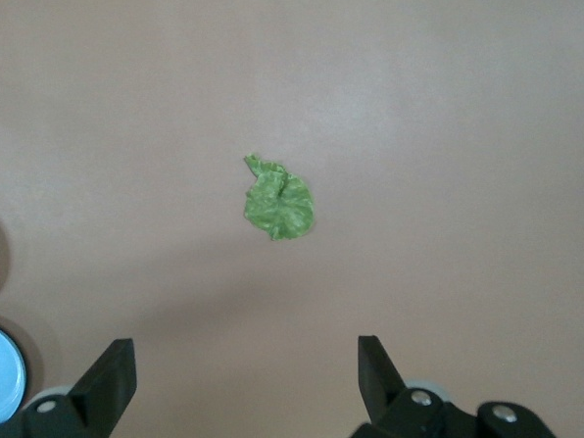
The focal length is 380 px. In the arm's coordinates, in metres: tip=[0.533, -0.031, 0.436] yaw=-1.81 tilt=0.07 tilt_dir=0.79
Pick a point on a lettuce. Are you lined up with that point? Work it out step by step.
Lettuce: at (278, 202)
Where the gripper would land: (280, 220)
Offset right in the image ≈ -0.002 m
Offset up in the image ≈ 0.028 m
Image right, in the arm's axes = (cos(yaw), sin(yaw)) = (cos(-1.81), sin(-1.81)) = (-0.237, -0.972)
Image up, in the arm's axes = (-sin(yaw), cos(yaw)) = (0.972, -0.237)
Move = offset right * image right + offset up * image up = -0.002 * (-0.237, -0.972) + 0.028 * (0.972, -0.237) = (0.028, -0.005) m
Goal = tip + move = (0.533, -0.031) + (0.028, -0.005) = (0.561, -0.036) m
Length of the move = sqrt(0.028^2 + (-0.005)^2) = 0.028 m
Lined up (within 0.02 m)? 0.028 >= 0.02, so no
